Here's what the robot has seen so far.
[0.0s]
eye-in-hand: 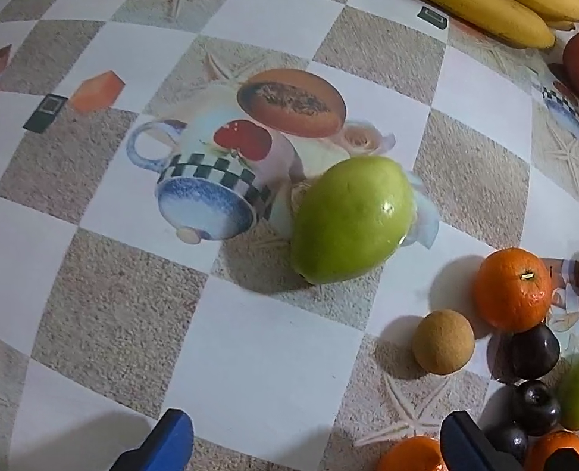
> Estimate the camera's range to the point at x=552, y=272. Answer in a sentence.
Relative to the camera, the point at x=552, y=272 sits at a depth of 15.7 cm.
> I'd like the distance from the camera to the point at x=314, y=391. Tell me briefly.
The depth at the point at x=314, y=391 is 13.4 cm.
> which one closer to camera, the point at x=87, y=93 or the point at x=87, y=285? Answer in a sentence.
Between the point at x=87, y=93 and the point at x=87, y=285, the one closer to the camera is the point at x=87, y=285.
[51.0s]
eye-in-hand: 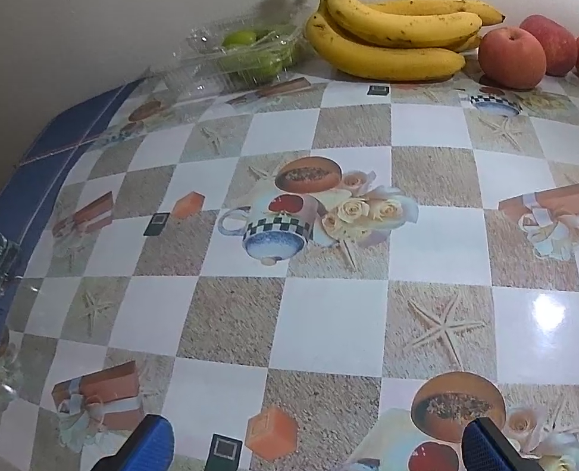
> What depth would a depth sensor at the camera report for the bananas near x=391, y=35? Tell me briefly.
The bananas near x=391, y=35 sits 31.5 cm from the camera.
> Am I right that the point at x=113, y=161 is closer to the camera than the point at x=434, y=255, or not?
Nope
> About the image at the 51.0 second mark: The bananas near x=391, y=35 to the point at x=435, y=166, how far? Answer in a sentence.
The real-world distance between the bananas near x=391, y=35 and the point at x=435, y=166 is approximately 15.8 cm.
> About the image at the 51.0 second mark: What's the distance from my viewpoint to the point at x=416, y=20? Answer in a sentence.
In camera coordinates, the point at x=416, y=20 has a depth of 30.4 cm.
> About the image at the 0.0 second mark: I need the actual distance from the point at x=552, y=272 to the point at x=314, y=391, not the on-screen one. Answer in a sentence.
As the crow flies, the point at x=552, y=272 to the point at x=314, y=391 is 13.9 cm.
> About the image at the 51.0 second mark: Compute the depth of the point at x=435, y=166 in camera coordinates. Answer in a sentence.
Relative to the camera, the point at x=435, y=166 sits at a depth of 26.1 cm.
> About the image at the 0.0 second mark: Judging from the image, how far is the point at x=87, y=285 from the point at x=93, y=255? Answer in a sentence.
As the crow flies, the point at x=87, y=285 to the point at x=93, y=255 is 1.3 cm.
